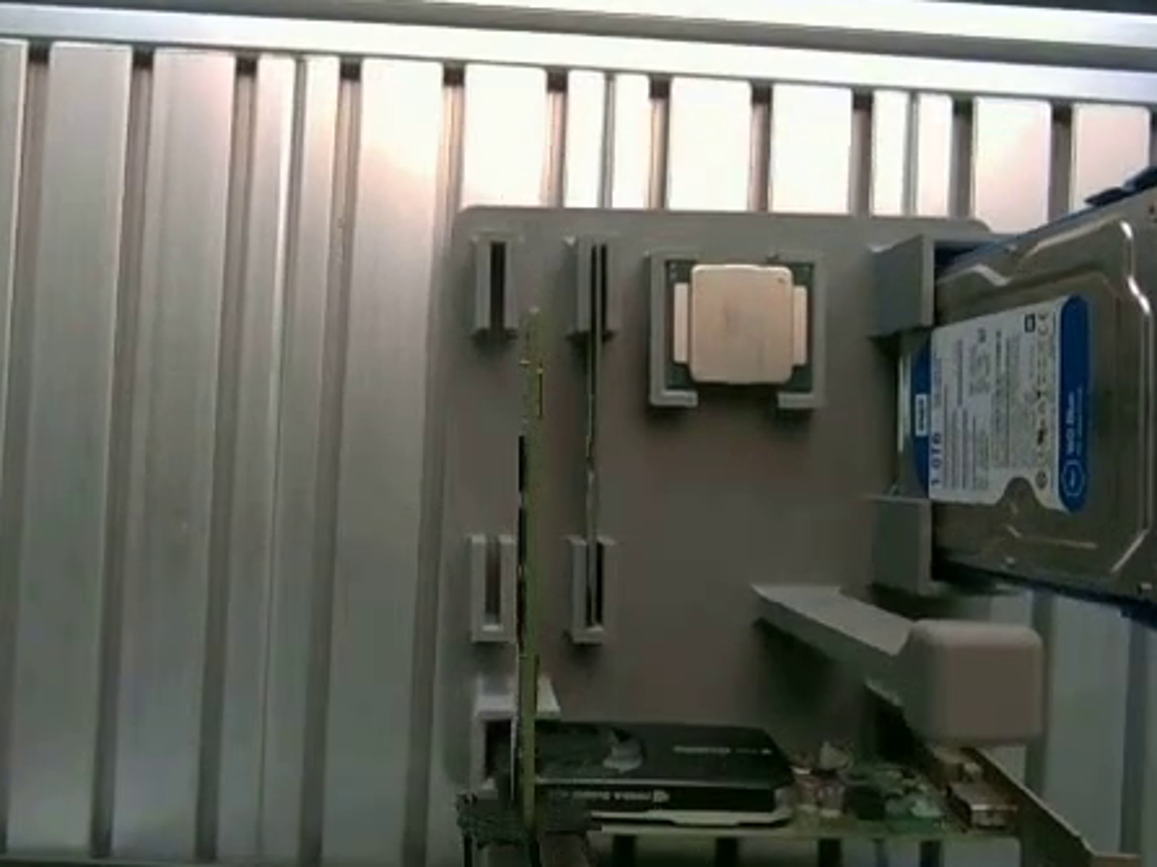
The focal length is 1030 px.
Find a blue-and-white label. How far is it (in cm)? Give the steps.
Location: (1000, 382)
Opposite edges: (1000, 312), (1000, 499)
Apparent size = 499 - 312 = 187 px
Actual size ≈ 5.7 cm
Distance from the camera = focal length · actual size / apparent size = 1030 · 5.7 / 187 = 31.4 cm
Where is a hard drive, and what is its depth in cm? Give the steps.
Location: (1080, 398)
Opposite edges: (1081, 214), (1081, 595)
Apparent size = 595 - 214 = 381 px
Actual size ≈ 10.3 cm
Distance from the camera = focal length · actual size / apparent size = 1030 · 10.3 / 381 = 27.8 cm
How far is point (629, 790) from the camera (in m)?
0.309
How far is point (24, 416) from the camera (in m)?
0.385
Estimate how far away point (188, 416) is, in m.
0.387
